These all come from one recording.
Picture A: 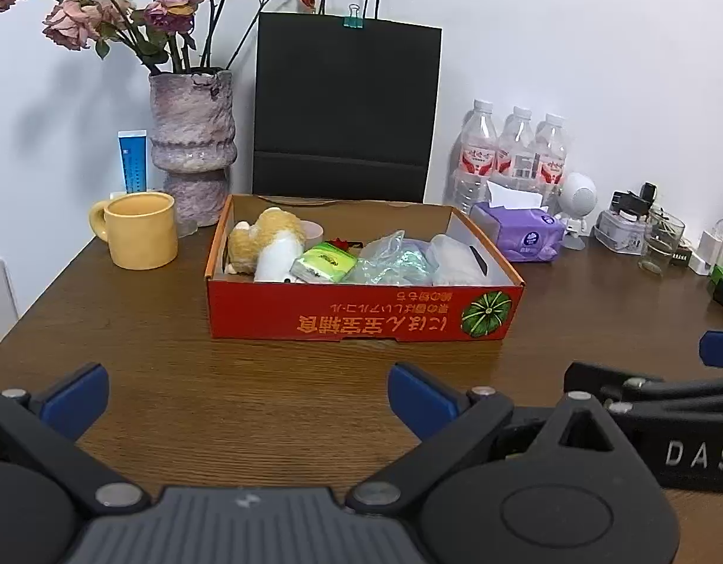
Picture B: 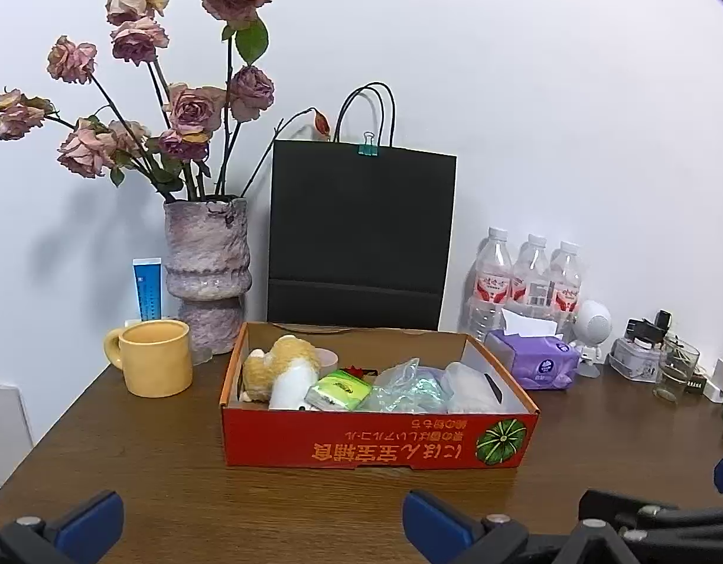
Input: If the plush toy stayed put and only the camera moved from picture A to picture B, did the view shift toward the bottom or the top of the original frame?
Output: the top
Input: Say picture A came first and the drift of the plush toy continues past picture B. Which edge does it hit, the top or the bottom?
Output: the bottom
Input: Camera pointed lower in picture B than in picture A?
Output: no
